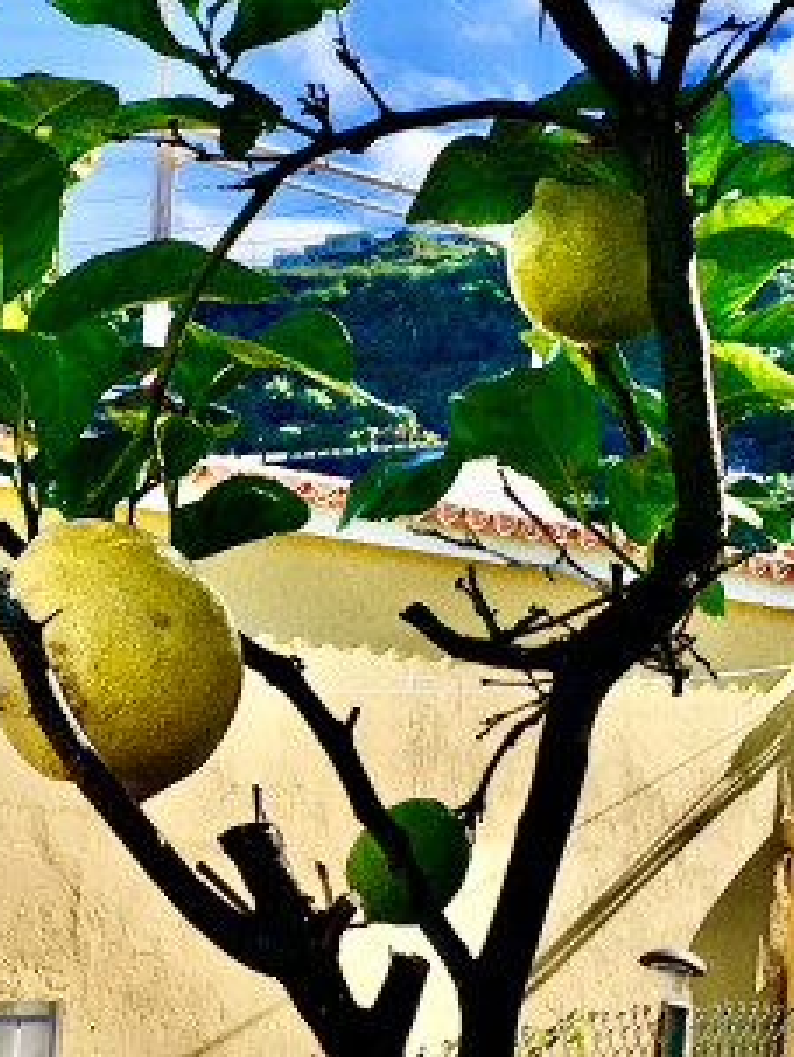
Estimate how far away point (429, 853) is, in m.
0.928
